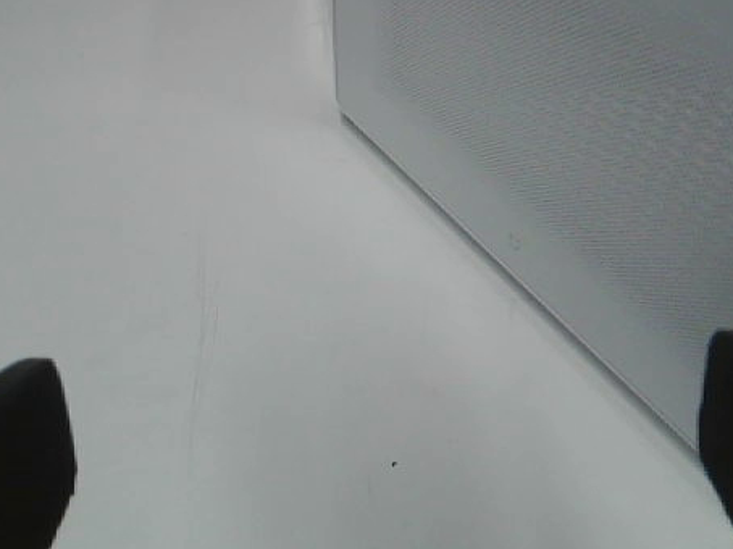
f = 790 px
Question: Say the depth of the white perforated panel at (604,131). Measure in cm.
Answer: 31.8 centimeters.

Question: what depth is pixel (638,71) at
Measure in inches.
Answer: 11.3 inches.

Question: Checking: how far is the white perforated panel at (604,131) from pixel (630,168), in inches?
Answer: 0.7 inches.

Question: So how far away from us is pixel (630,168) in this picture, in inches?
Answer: 12.5 inches.

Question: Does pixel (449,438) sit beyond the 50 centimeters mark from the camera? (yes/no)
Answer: No.

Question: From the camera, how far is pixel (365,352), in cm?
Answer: 41.3 centimeters.

